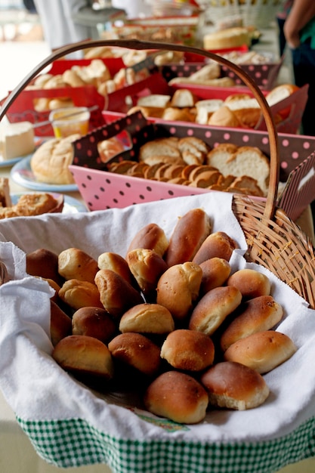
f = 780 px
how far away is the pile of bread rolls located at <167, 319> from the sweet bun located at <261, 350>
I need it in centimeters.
12.1
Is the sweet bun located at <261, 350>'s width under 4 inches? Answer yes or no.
yes
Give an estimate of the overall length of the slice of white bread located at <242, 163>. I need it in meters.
0.118
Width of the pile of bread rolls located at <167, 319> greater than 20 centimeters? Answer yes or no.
yes
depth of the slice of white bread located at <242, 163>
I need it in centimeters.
145.5
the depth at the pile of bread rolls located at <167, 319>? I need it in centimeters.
94.8
